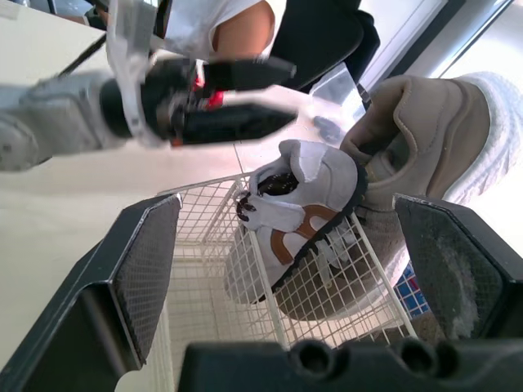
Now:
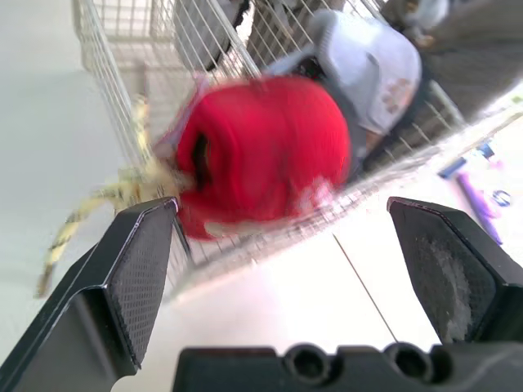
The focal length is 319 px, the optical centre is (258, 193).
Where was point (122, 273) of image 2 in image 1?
on the gripper
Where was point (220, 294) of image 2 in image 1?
out of view
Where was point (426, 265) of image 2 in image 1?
on the gripper
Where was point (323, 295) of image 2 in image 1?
out of view
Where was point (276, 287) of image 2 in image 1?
out of view
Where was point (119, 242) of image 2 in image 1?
on the gripper
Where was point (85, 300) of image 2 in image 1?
on the gripper
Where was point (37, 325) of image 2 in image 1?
on the gripper
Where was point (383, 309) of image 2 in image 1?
out of view
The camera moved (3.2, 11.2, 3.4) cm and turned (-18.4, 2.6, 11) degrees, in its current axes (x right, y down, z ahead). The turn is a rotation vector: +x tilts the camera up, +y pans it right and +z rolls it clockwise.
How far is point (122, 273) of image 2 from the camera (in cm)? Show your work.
Same point in image 1: it moves with the camera, so can't triangulate
Depth ≈ 6.5 cm
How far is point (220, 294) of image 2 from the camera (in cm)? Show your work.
Same point in image 1: out of view, so can't triangulate
Depth ≈ 26.1 cm
